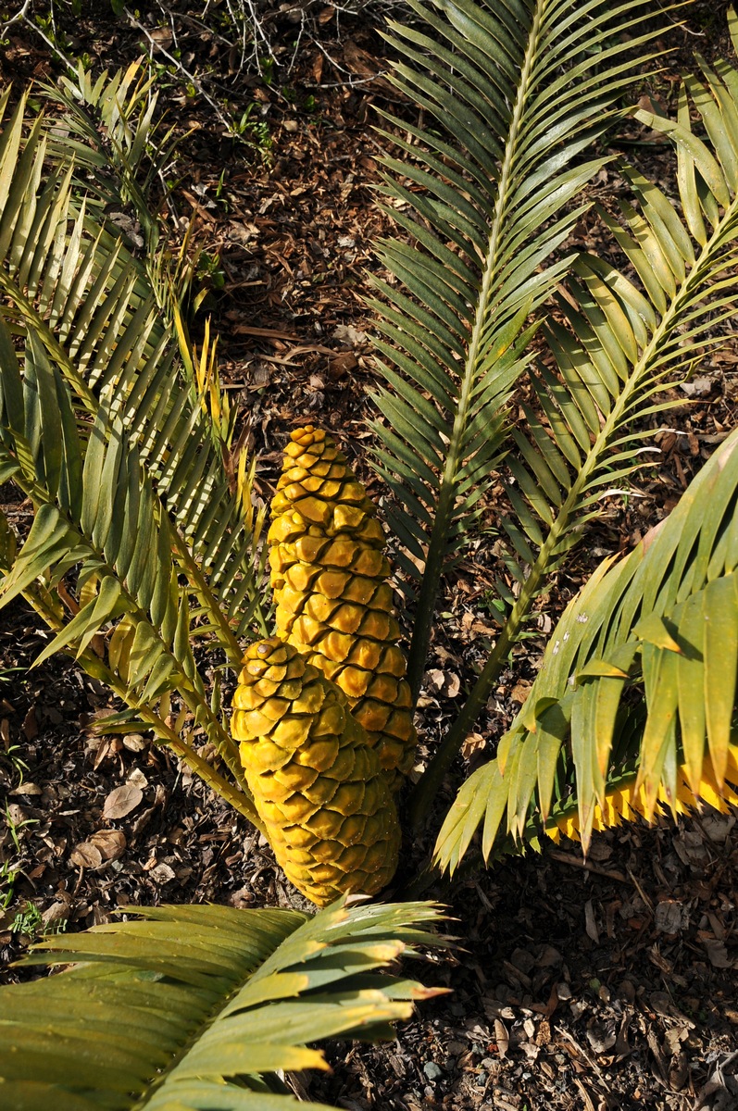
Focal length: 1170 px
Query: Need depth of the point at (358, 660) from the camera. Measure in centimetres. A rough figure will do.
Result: 108
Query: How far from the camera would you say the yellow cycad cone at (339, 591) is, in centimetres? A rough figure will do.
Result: 106
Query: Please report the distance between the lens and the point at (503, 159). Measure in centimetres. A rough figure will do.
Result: 115
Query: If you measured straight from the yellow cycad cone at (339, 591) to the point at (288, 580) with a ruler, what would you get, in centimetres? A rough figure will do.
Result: 5
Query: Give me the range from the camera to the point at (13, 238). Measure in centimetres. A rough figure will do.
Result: 99
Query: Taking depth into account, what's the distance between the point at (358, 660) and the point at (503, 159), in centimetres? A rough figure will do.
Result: 51
